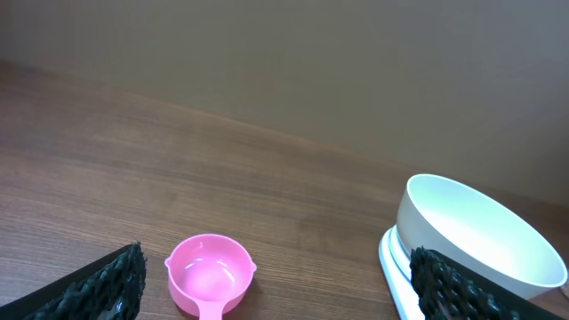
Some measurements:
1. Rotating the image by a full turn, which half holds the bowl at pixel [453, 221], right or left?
right
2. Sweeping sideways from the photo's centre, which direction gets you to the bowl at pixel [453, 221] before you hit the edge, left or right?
right
